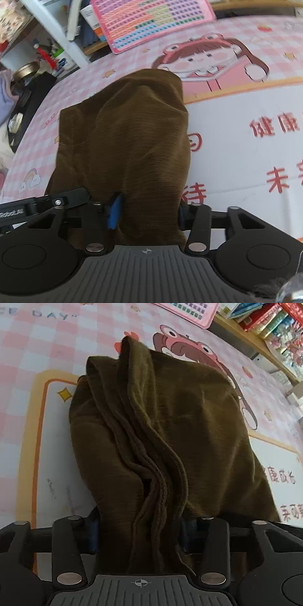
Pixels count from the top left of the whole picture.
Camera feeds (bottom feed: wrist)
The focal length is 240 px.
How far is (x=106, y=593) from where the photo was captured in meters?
0.06

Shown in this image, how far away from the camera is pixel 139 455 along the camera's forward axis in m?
0.14

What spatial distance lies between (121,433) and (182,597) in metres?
0.10

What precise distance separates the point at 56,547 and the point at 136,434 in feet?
0.28

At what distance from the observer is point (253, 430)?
374mm

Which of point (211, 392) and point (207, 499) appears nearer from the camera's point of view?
point (207, 499)

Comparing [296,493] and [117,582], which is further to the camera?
[296,493]

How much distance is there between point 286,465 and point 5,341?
45.3cm

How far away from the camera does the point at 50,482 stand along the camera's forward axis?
156 mm

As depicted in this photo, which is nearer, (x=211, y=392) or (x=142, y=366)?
(x=142, y=366)

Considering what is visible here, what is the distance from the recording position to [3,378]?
17.2 centimetres

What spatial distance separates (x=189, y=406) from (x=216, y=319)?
0.48 metres

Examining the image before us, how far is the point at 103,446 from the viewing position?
142 mm

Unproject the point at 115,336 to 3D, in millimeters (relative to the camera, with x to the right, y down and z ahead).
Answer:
(-46, -154, 292)

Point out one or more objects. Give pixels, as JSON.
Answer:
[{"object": "garment", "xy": [160, 431]}]

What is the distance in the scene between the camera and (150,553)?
12.2 centimetres

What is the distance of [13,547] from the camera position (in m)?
0.07

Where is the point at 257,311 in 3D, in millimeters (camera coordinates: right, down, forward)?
(317, -418, 583)
